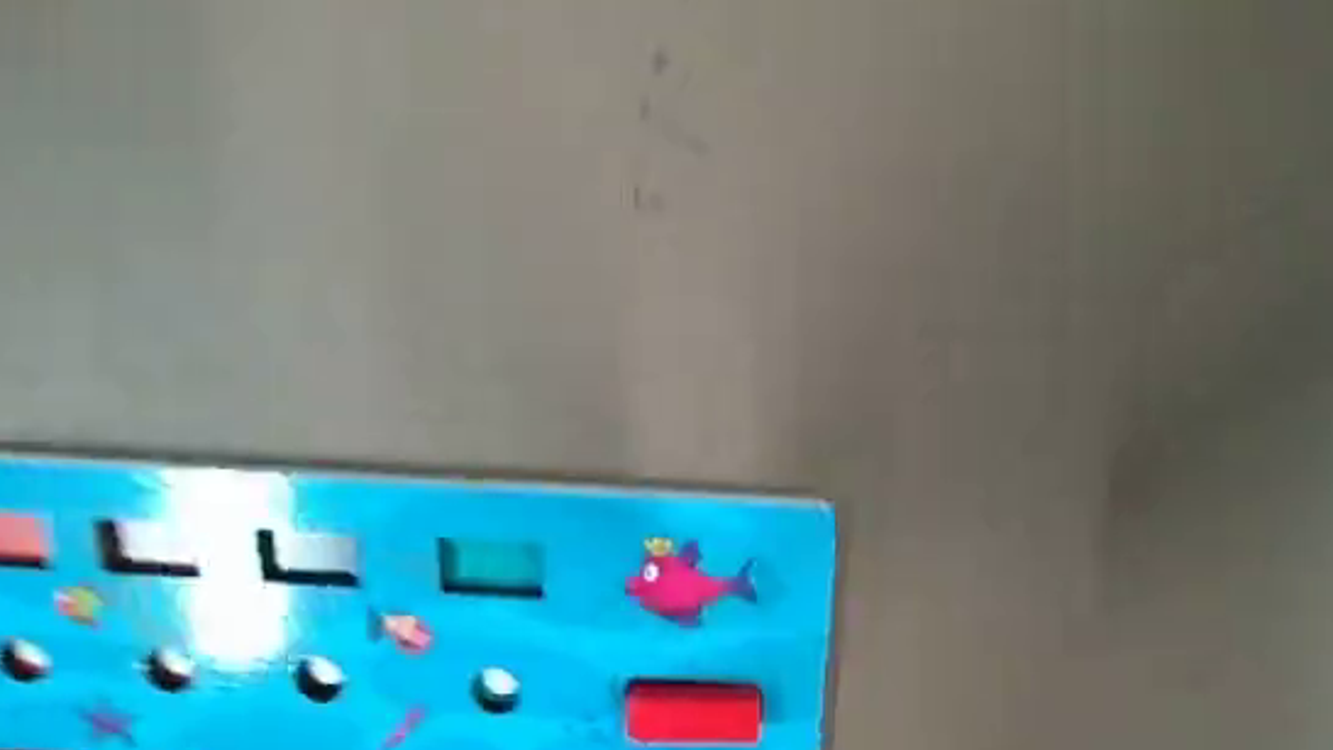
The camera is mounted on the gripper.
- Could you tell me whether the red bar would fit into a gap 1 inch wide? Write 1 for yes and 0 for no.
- 1
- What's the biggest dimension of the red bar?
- 1.3 inches
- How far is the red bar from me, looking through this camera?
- 8.9 inches
